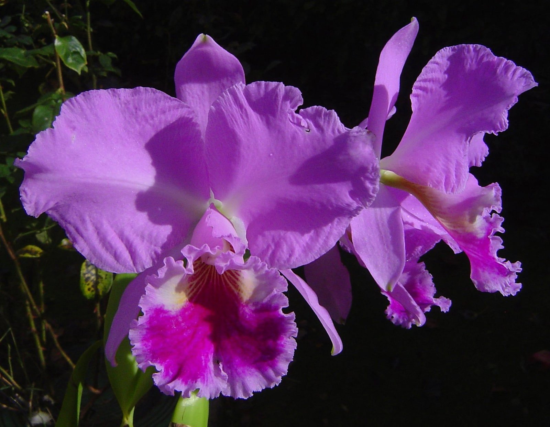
Please report the distance between the lens and the narrow orchid sepal at pixel (x=389, y=80). (Unit: mm)
Answer:
302 mm
Determine whether the frilled petal edge at pixel (x=215, y=327) is narrower than 27 mm. True or false?
Answer:
false
Can I get the width of the veined petal at pixel (x=118, y=175) in mm?
Answer:
75 mm
